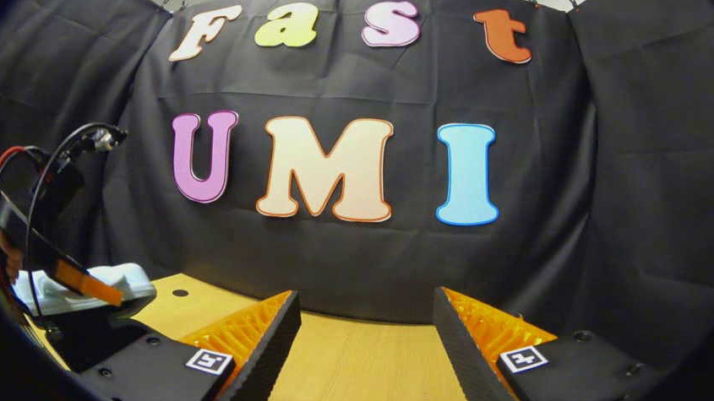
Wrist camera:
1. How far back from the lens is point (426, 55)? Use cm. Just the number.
72.4
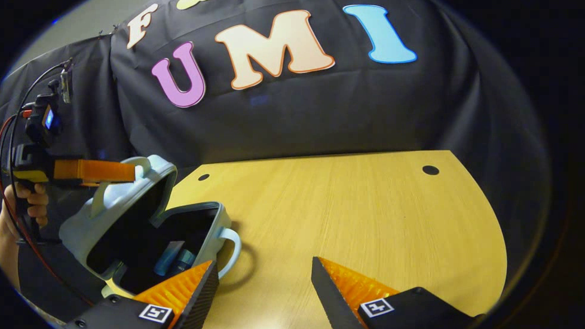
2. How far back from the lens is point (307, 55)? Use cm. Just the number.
57.6
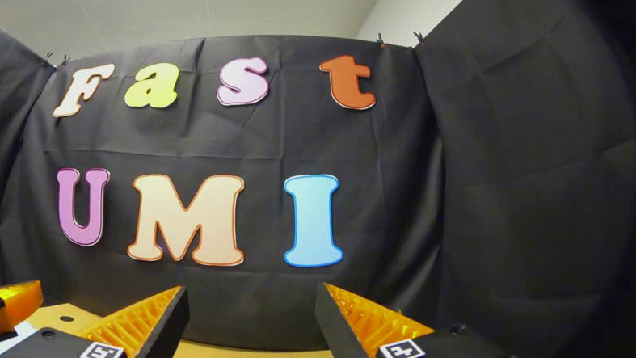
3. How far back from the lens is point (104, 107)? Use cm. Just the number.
74.9
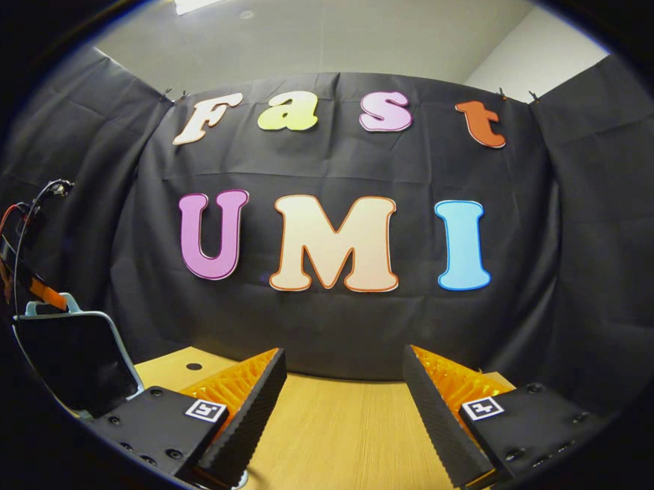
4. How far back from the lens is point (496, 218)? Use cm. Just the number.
64.3
